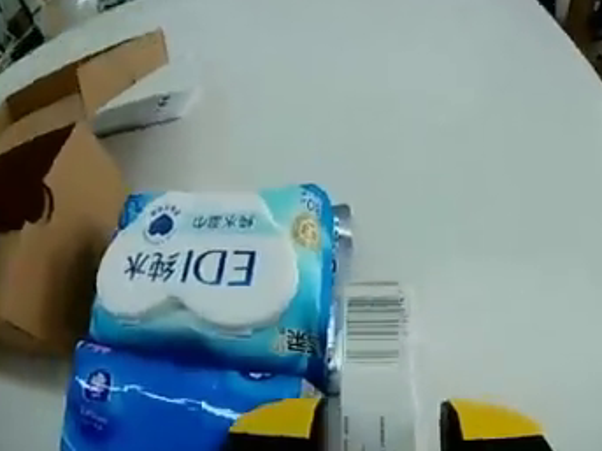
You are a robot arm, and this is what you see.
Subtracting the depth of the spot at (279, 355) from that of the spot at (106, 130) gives 0.177 m.
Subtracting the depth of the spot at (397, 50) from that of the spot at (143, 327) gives -0.123 m.
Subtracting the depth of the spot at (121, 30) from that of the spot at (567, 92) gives -0.235 m.
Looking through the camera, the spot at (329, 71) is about 0.260 m away.
